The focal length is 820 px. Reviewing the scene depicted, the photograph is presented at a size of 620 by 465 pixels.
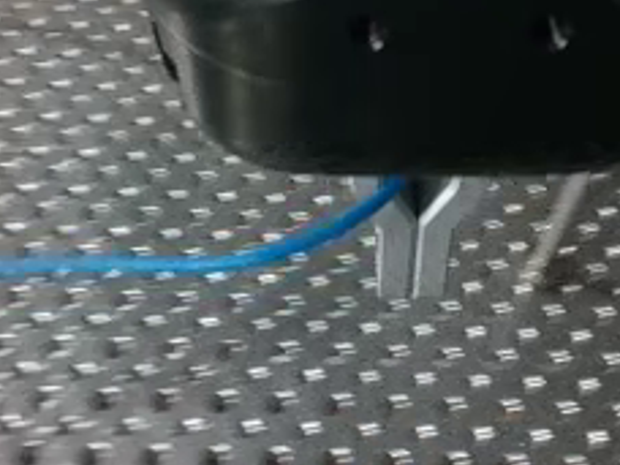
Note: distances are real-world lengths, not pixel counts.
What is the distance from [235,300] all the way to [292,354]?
0.032m

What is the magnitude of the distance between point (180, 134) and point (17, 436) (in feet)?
0.470

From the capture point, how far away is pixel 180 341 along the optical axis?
0.305 meters

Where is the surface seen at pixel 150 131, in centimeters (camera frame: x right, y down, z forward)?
(-6.9, -4.4, 36.4)

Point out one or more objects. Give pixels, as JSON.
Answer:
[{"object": "blue cable", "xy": [101, 265]}]

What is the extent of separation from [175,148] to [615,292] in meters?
0.192

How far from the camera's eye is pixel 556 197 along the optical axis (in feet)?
1.140

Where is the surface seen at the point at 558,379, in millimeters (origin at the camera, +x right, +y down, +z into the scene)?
(91, 54, 298)

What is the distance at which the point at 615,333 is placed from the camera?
0.310m

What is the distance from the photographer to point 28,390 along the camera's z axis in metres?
0.293

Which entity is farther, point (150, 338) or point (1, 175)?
point (1, 175)

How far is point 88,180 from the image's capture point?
0.348m

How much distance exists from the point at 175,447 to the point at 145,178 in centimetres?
12.0

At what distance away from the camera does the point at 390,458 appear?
0.281 m

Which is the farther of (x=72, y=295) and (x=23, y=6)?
(x=23, y=6)

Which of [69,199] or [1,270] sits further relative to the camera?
[69,199]

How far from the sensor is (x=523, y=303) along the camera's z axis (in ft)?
1.040

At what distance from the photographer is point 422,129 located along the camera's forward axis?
0.087 m
